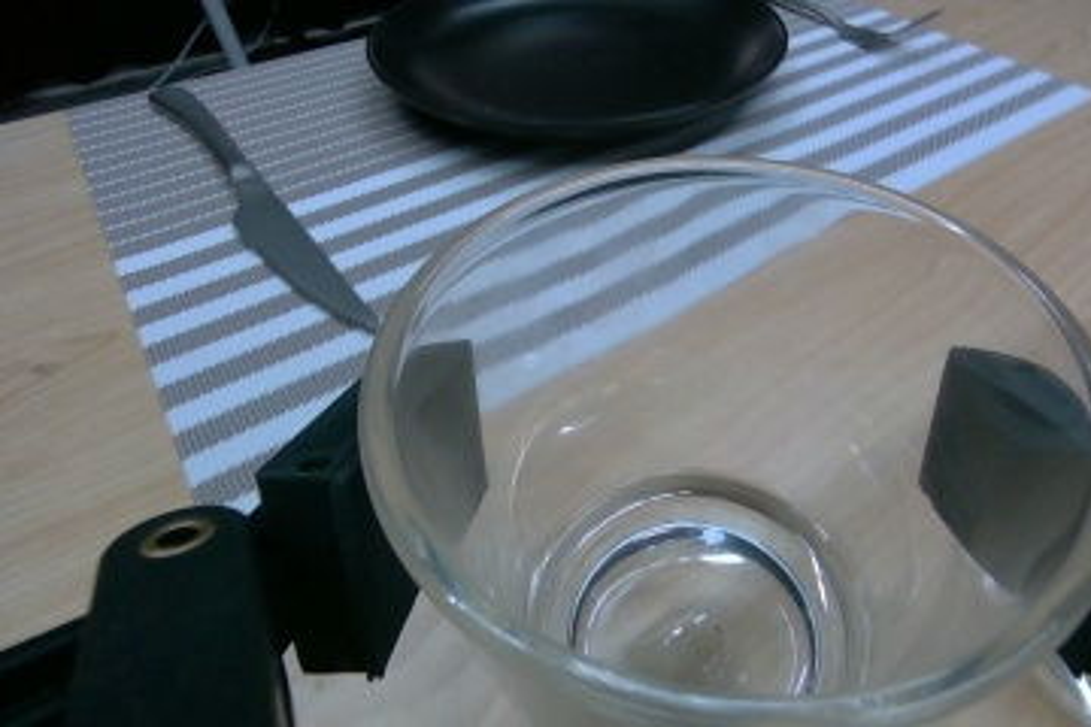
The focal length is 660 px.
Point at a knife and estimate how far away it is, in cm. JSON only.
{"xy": [274, 234], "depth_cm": 25.7}
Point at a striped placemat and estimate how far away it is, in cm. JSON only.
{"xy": [889, 113], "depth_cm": 33.4}
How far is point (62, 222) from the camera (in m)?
0.27
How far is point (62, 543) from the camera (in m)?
0.17
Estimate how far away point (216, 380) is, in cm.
21.1
